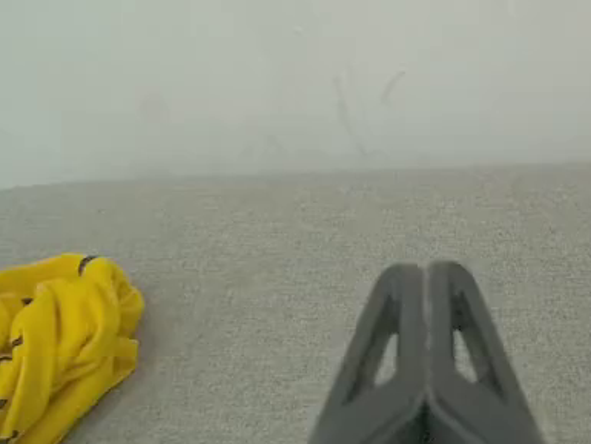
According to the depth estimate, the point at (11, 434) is 10.9in from the camera.
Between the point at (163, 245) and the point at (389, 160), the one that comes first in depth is the point at (163, 245).
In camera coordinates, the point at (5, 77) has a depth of 23.9in.
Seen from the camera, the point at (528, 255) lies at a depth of 13.6in.
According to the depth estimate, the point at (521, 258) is 13.5in from the camera.
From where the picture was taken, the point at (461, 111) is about 21.8in away.
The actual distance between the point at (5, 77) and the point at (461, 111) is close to 13.3in.
